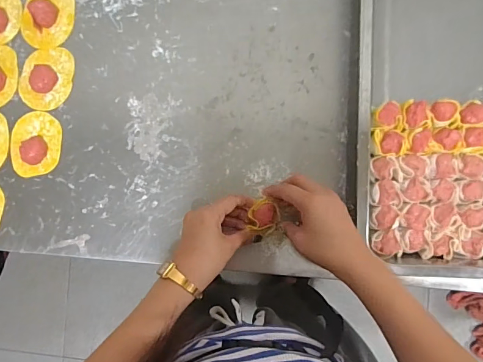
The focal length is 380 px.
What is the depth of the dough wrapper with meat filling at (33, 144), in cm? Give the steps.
Edges: (36, 111), (36, 176)
Physical size ≈ 9.0 cm
Size in pixels = 176 - 111 = 65 px
Distance from the camera = focal length × physical size / size in pixels = 380 × 9.0 / 65 = 52.6 cm
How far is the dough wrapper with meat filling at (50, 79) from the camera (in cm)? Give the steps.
Edges: (46, 49), (46, 111)
Physical size ≈ 8.5 cm
Size in pixels = 111 - 49 = 62 px
Distance from the camera = focal length × physical size / size in pixels = 380 × 8.5 / 62 = 52.1 cm
